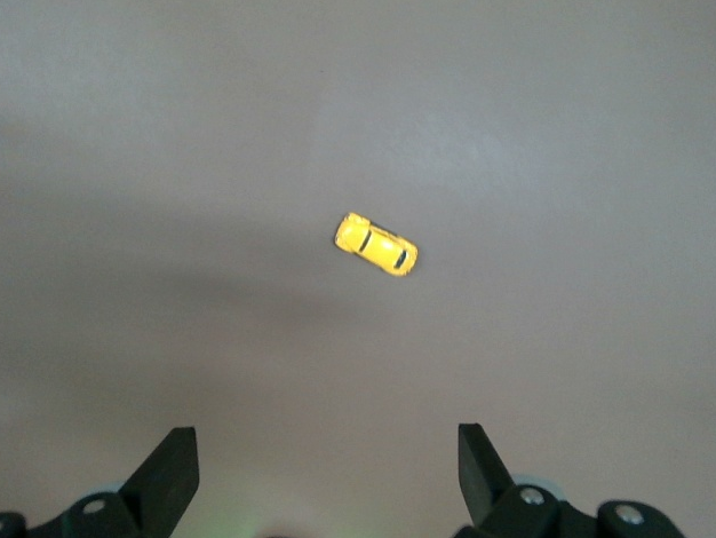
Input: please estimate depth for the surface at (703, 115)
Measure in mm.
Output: It's about 532 millimetres away.
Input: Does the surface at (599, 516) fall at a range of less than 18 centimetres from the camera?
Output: yes
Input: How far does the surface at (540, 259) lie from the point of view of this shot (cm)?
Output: Approximately 57.4 centimetres.
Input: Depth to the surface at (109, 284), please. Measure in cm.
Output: Approximately 61.0 centimetres.
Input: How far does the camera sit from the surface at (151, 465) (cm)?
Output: The depth is 12.0 centimetres.
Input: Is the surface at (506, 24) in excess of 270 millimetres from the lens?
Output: yes
